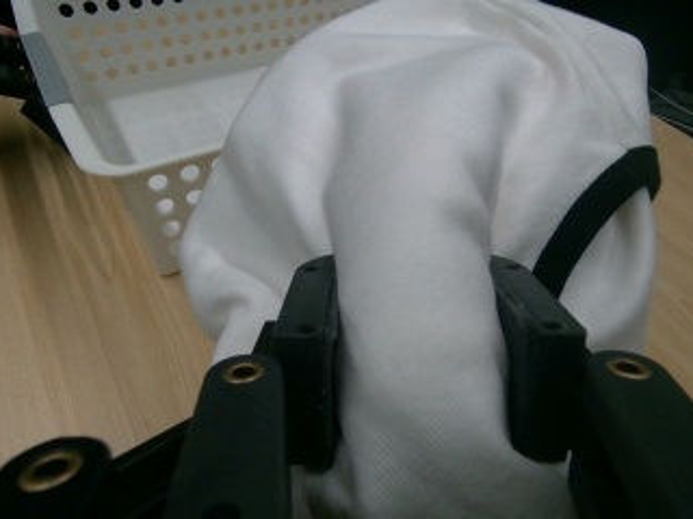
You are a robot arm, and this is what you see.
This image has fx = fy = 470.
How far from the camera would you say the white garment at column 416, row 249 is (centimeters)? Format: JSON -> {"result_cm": 8.3}
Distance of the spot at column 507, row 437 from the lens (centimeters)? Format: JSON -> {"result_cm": 7.5}
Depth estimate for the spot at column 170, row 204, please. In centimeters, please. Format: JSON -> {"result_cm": 23.1}
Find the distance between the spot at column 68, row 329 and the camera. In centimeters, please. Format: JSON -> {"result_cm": 24.7}
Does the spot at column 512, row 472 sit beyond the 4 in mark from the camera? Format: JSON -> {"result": false}
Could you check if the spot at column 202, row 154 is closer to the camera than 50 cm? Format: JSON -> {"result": true}
